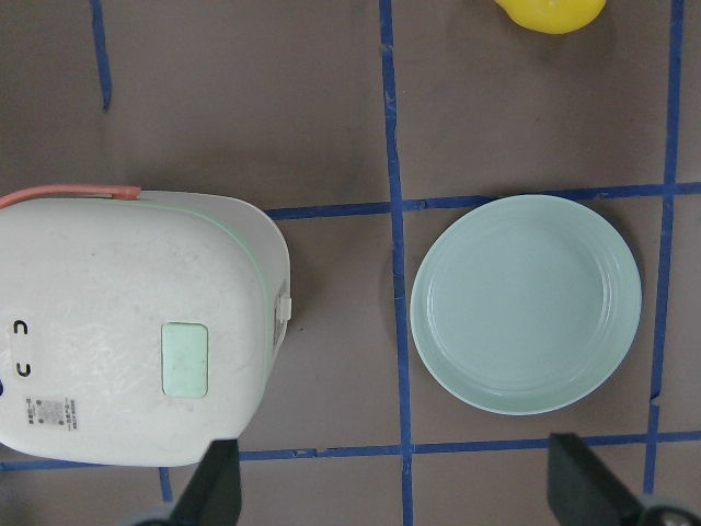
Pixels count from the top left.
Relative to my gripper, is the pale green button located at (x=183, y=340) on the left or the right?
Pretty sure it's left.
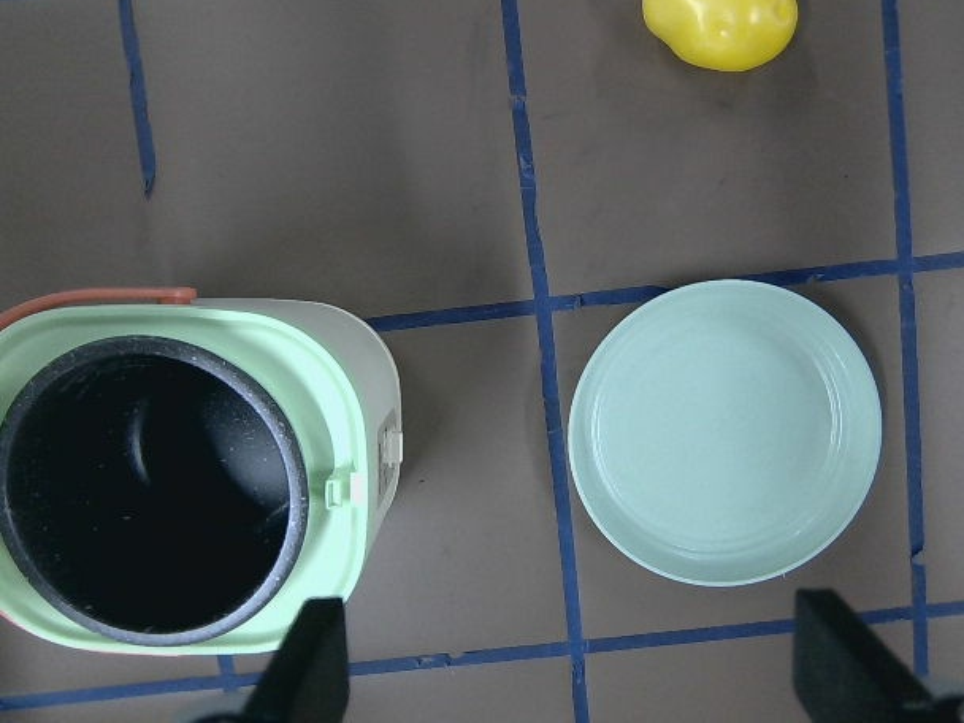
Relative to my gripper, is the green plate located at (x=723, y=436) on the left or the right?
Pretty sure it's right.
